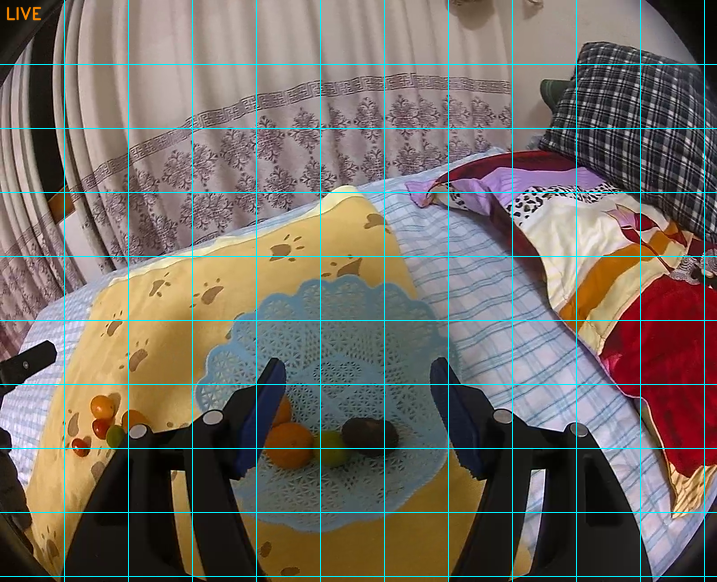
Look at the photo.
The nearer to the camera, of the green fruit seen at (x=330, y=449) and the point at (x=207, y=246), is the green fruit seen at (x=330, y=449).
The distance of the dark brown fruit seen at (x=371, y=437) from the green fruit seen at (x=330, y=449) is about 0.032 metres.
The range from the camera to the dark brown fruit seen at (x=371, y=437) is 0.169 metres.
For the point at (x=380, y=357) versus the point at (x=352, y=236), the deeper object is the point at (x=352, y=236).
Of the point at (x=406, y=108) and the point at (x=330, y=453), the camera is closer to the point at (x=330, y=453).
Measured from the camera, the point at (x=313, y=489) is 0.161 metres away.
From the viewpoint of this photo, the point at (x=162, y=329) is 0.346 metres away.
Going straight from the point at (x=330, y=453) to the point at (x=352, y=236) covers 0.311 metres.
